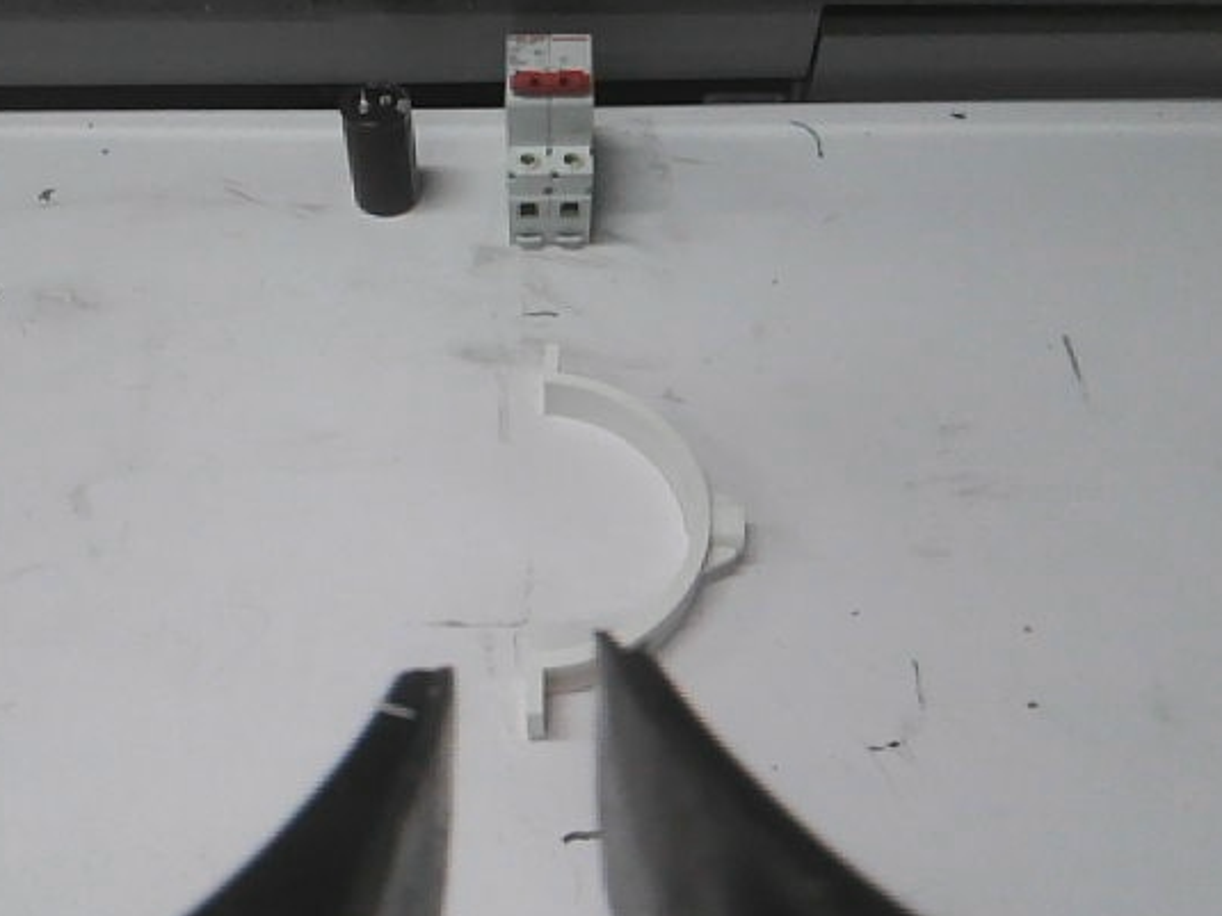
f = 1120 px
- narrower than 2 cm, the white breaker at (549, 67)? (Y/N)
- N.
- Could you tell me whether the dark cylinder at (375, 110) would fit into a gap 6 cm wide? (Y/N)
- Y.
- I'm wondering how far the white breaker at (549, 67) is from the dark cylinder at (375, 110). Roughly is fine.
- ~7 cm.
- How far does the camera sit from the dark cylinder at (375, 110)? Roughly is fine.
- ~46 cm.
